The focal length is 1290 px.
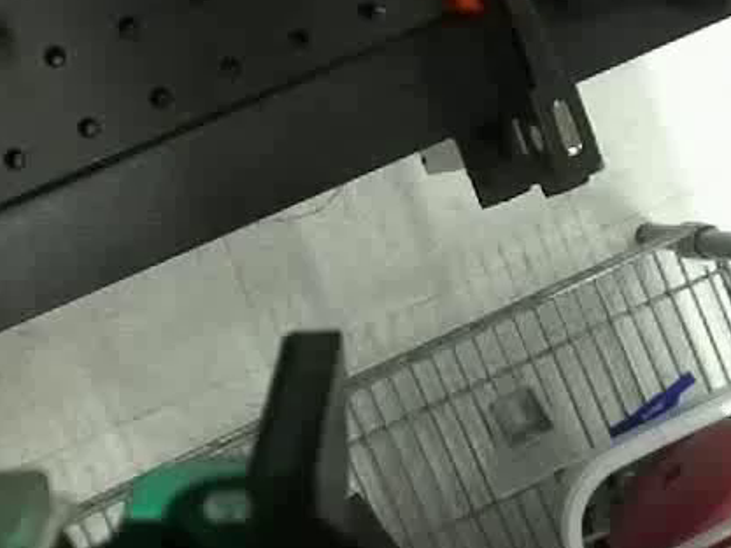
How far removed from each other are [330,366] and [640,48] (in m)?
0.297

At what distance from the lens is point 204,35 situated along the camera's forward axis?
38.2 cm

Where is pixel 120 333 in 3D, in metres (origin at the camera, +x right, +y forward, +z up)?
(-0.176, 0.955, -0.043)

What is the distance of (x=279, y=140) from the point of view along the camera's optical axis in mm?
394

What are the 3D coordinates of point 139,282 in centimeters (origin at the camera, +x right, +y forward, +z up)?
(-16.3, 95.4, -0.6)

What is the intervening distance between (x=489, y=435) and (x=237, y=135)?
617mm

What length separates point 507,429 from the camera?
3.179 feet

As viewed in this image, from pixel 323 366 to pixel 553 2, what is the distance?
0.284 m

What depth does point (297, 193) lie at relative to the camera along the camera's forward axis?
39.8 cm

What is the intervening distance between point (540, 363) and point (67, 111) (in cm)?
64.4

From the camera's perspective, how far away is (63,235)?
0.388m

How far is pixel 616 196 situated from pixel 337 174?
0.610 meters

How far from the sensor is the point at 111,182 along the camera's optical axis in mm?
388

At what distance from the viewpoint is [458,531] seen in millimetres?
973

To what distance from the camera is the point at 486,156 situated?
42.3 cm

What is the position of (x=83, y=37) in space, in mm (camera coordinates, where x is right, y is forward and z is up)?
(-81, 378, 68)

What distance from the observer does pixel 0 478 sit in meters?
0.117

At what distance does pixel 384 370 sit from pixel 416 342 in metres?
0.038
